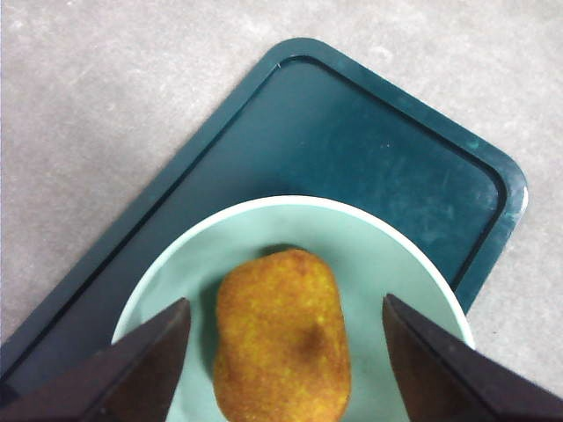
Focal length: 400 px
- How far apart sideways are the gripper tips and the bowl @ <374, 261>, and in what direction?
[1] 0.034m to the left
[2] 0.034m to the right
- [2] 0.034m to the right
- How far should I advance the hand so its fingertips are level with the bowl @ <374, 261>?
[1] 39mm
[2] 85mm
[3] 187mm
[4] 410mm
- [1] 39mm
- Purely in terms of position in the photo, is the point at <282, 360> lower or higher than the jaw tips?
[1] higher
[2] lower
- [2] lower
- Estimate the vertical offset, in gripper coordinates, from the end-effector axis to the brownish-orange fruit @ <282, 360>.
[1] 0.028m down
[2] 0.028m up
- [1] 0.028m down
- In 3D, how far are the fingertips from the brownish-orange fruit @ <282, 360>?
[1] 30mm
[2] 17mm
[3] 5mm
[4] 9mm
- [1] 30mm
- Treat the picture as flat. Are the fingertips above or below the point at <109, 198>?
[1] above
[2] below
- [2] below
